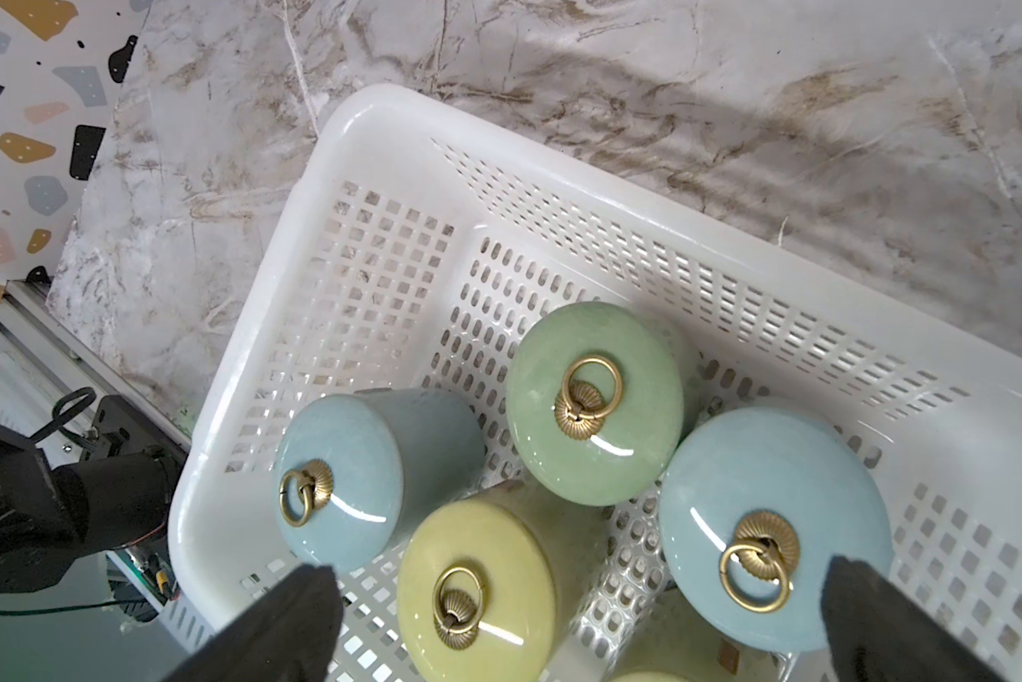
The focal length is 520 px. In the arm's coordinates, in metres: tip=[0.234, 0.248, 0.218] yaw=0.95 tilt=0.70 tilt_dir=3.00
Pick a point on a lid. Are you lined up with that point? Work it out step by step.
Lid: pixel (766, 475)
Spot straight below the gripper: (690, 481)
Error right in the image ~ 0.027 m
Error up in the image ~ 0.005 m
Image right, in the arm's axes = (cos(yaw), sin(yaw)) = (cos(0.95), sin(0.95)) = (0.582, 0.813)
Image up, in the arm's axes = (-sin(yaw), cos(yaw)) = (-0.813, 0.582)
Move = error right * image right + error up * image up = 0.027 * (0.582, 0.813) + 0.005 * (-0.813, 0.582) = (0.012, 0.025) m
New position = tip + move = (0.234, 0.248) + (0.012, 0.025) = (0.246, 0.273) m
Length of the move = sqrt(0.012**2 + 0.025**2) = 0.028 m
Lined up (within 0.02 m)? 0.028 >= 0.02, so no
